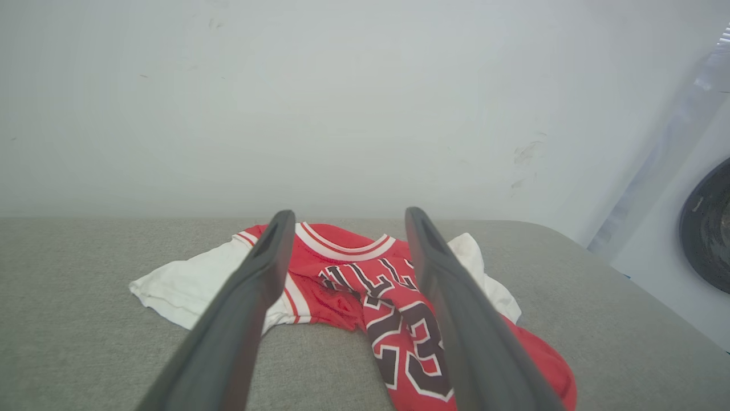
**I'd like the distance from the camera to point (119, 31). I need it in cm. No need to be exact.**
It's 39 cm away.

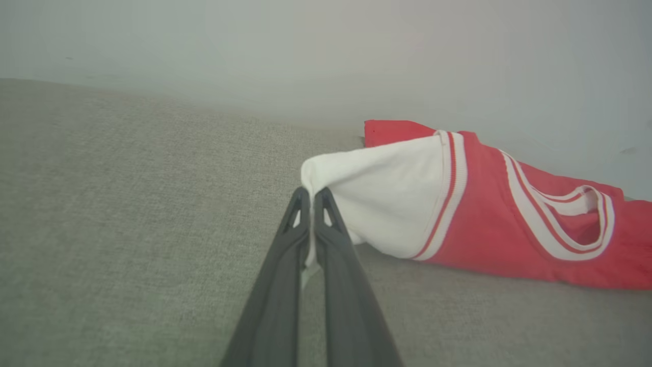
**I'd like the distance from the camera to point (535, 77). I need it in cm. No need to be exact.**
It's 41 cm away.

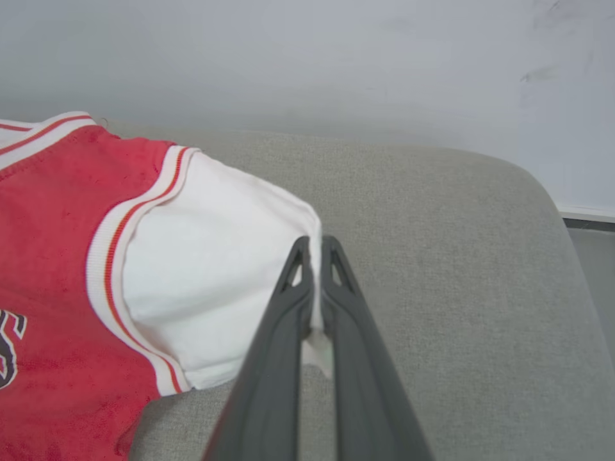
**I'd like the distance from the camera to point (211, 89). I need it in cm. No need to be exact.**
It's 49 cm away.

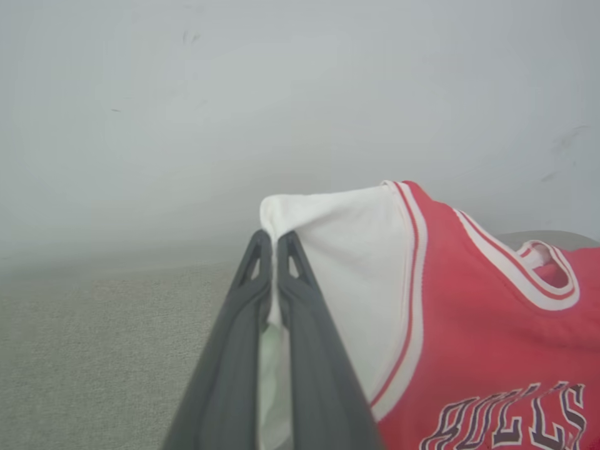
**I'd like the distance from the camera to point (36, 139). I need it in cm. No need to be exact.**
It's 39 cm away.

